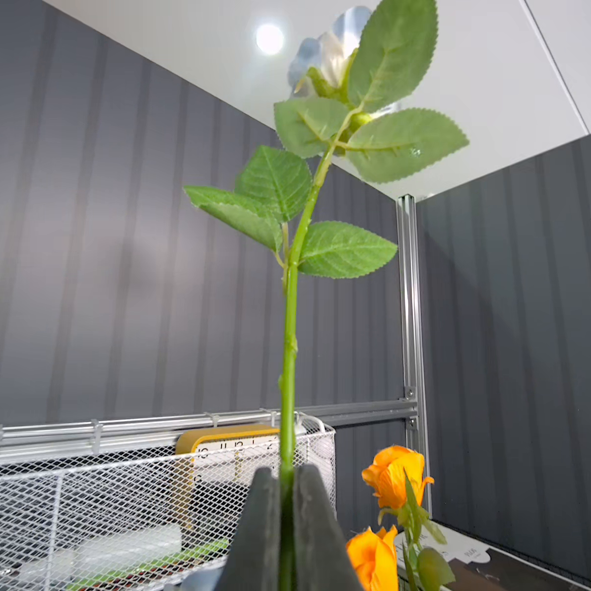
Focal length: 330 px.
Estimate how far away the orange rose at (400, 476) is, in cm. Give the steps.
Actual span ≈ 6.0 cm
Endpoints: (374, 488), (423, 467)
Span in the image = √((423 - 374)² + (488 - 467)²) = 53 px
Distance from the camera = focal length × actual span / span in the image = 330 × 6.0 / 53 = 37.4 cm
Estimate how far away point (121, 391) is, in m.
0.406
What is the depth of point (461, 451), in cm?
66.7
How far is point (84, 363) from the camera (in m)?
0.387
